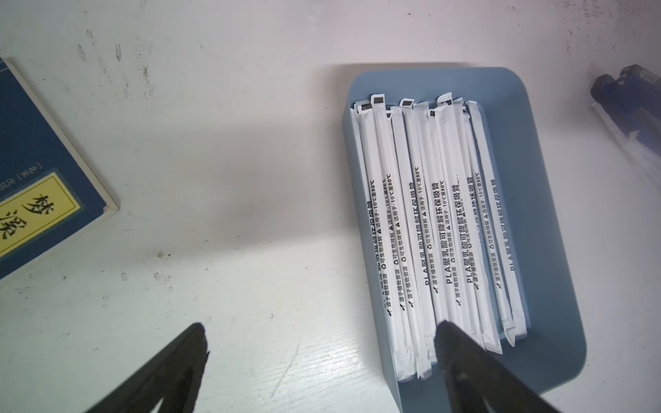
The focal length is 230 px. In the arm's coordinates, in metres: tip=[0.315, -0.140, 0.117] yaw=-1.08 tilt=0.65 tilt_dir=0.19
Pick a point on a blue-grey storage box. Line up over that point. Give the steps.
Blue-grey storage box: pixel (545, 360)
Going straight down, the gripper lands at: (300, 285)
Gap right in the picture ~ 0.228 m
Gap up in the picture ~ -0.068 m
Picture right, in the arm's axes = (cos(yaw), sin(yaw)) = (cos(-1.08), sin(-1.08)) = (0.471, -0.882)
Picture up, in the arm's axes = (-sin(yaw), cos(yaw)) = (0.882, 0.471)
Move = gap right * picture right + gap up * picture up = 0.228 * (0.471, -0.882) + (-0.068) * (0.882, 0.471) = (0.047, -0.233) m
New position = tip + move = (0.315, -0.140) + (0.047, -0.233) = (0.362, -0.373) m
Distance to move = sqrt(0.047**2 + (-0.233)**2) = 0.238 m
Lined up already (within 0.02 m)? 0.238 >= 0.02, so no
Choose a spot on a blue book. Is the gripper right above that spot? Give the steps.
Blue book: pixel (56, 200)
Going straight down, the gripper lands at: (300, 285)
Gap right in the picture ~ -0.173 m
Gap up in the picture ~ 0.062 m
Picture right, in the arm's axes = (cos(yaw), sin(yaw)) = (cos(-1.08), sin(-1.08)) = (0.471, -0.882)
Picture up, in the arm's axes = (-sin(yaw), cos(yaw)) = (0.882, 0.471)
Move = gap right * picture right + gap up * picture up = -0.173 * (0.471, -0.882) + 0.062 * (0.882, 0.471) = (-0.027, 0.182) m
New position = tip + move = (0.315, -0.140) + (-0.027, 0.182) = (0.288, 0.042) m
Distance to move = sqrt((-0.027)**2 + 0.182**2) = 0.184 m
Lined up (within 0.02 m)? 0.184 >= 0.02, so no
